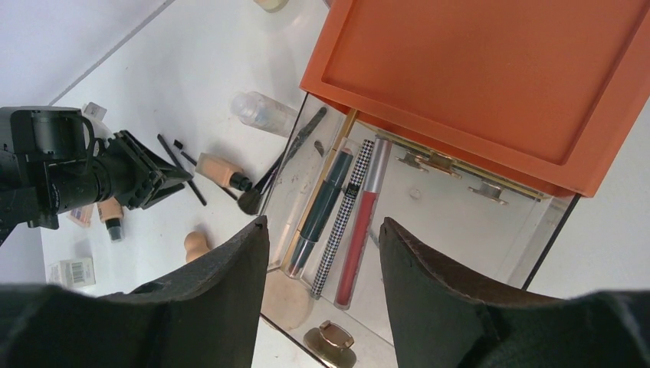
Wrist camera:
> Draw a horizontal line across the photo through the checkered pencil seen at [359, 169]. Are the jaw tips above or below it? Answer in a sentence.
In the photo, the jaw tips are below the checkered pencil seen at [359, 169].
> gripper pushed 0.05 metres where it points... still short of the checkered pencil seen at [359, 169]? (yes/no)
yes
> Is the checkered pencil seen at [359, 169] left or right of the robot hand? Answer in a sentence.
For alignment with the checkered pencil seen at [359, 169], the direction of travel is right.
